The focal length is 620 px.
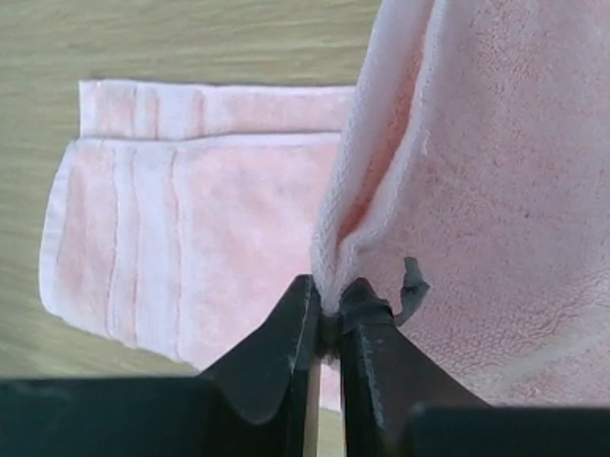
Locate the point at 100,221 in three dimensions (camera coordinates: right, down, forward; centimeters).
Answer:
(-15.3, -0.5, 47.3)

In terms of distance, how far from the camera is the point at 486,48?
0.972 feet

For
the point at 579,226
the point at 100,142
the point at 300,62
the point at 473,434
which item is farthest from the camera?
the point at 100,142

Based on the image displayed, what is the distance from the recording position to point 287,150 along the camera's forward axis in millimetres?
372

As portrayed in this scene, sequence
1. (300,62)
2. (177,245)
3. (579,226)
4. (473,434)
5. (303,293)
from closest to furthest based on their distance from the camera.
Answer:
(473,434)
(303,293)
(579,226)
(300,62)
(177,245)

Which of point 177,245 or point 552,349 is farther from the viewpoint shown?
point 177,245

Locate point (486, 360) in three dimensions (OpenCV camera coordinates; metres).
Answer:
(0.093, 0.068, 0.313)

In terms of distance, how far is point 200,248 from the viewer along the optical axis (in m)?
0.41

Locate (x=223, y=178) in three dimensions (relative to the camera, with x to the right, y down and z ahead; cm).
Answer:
(-5.2, -3.2, 40.1)

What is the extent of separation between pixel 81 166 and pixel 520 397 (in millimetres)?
352

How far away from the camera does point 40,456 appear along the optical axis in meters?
0.04

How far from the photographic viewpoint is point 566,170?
29.7 centimetres

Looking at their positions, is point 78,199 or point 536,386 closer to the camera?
point 536,386

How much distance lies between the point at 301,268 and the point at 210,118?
4.68 inches

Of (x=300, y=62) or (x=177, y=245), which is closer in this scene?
(x=300, y=62)

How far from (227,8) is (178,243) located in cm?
15.9

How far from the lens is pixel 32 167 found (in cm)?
52.4

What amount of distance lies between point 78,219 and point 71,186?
0.085ft

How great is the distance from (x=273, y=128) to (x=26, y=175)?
263mm

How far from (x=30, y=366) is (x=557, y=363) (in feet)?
1.45

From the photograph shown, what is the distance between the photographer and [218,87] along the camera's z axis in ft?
1.32

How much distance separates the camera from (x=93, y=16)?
0.47 metres

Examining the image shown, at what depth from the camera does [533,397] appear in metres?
0.31
